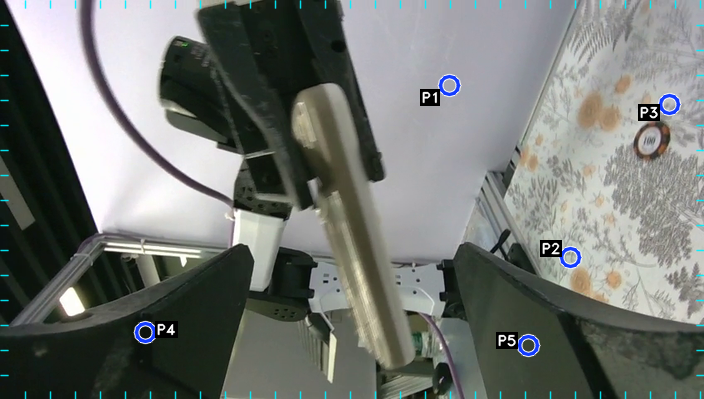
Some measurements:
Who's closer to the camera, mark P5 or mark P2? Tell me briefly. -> Mark P5 sits closer.
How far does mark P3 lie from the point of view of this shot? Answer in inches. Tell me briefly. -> 13.6 inches or so.
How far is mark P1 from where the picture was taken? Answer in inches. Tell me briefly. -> The depth is 26.3 inches.
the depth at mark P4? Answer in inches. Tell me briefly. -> Around 2.9 inches.
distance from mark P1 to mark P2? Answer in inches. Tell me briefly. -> Just about 14.5 inches.
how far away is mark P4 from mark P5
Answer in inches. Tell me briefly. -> About 3.4 inches apart.
